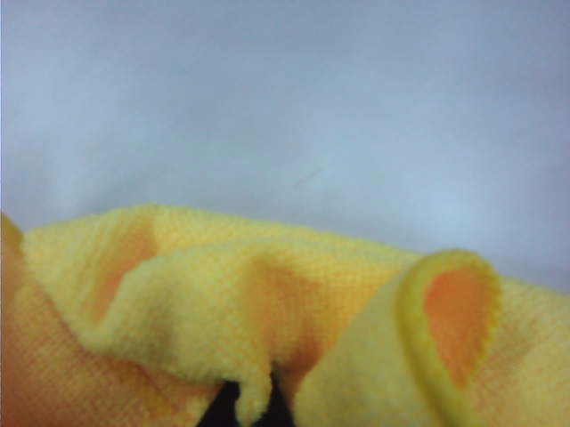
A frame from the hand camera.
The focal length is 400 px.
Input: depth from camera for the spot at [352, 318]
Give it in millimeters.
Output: About 96 mm.
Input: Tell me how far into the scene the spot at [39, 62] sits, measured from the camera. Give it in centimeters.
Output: About 13 cm.
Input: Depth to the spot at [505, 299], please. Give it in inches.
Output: About 4 in.
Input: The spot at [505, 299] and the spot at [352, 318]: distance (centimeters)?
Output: About 4 cm.
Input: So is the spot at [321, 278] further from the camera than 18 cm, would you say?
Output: No.
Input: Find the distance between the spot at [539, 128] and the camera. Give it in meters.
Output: About 0.12 m.
